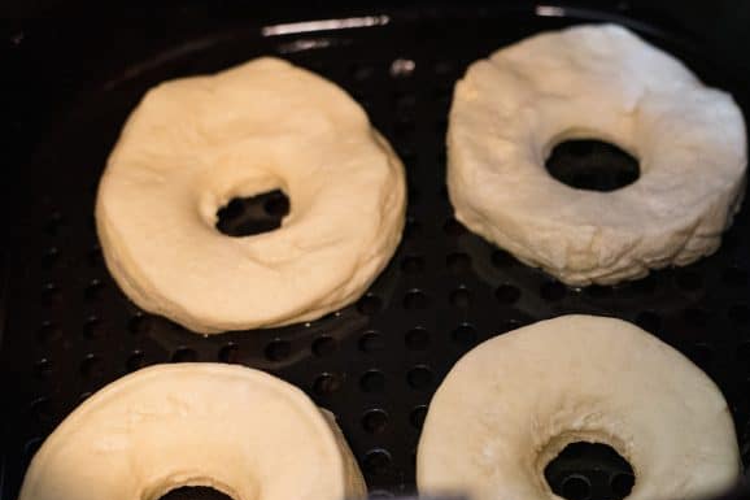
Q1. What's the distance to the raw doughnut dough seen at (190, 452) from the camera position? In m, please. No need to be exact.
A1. approx. 0.39 m

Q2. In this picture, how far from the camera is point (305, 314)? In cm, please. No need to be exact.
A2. approx. 42 cm

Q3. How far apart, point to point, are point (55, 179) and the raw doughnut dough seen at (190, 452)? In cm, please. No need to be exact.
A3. approx. 11 cm

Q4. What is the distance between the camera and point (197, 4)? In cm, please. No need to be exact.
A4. approx. 48 cm

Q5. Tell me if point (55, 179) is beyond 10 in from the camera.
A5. yes

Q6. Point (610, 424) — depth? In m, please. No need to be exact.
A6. approx. 0.40 m

